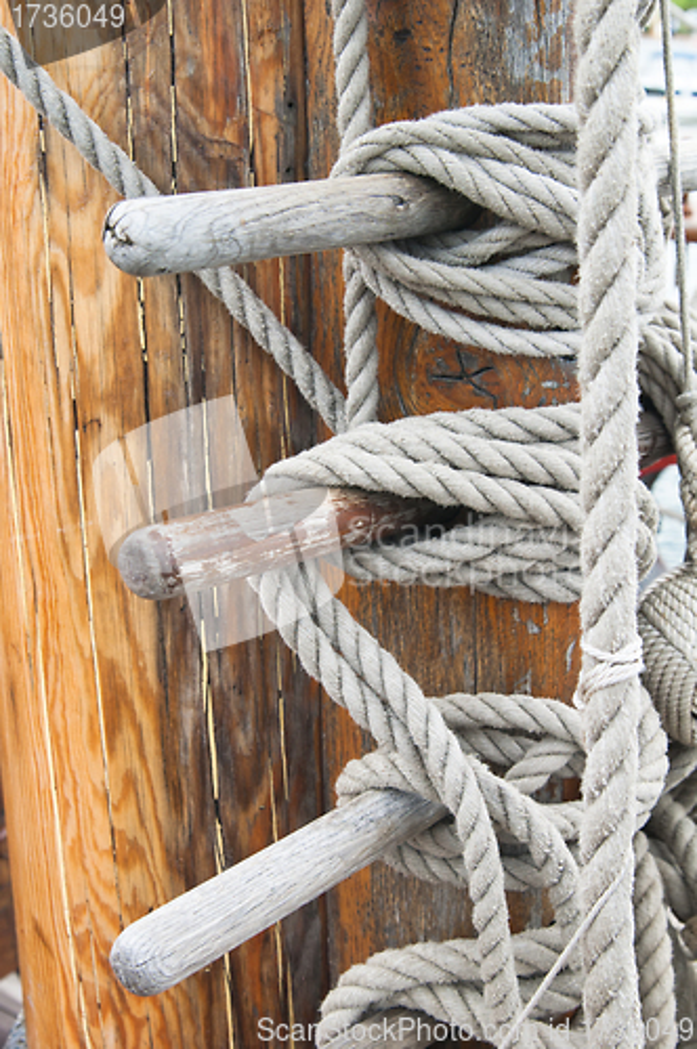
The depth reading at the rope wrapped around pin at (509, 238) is 99 centimeters.
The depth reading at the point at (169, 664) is 117 centimeters.
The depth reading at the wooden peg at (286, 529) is 95 centimeters.
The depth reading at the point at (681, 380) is 112 centimeters.
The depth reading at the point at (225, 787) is 121 centimeters.
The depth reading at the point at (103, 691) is 116 centimeters.
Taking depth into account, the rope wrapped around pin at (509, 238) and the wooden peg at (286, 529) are 26 centimeters apart.
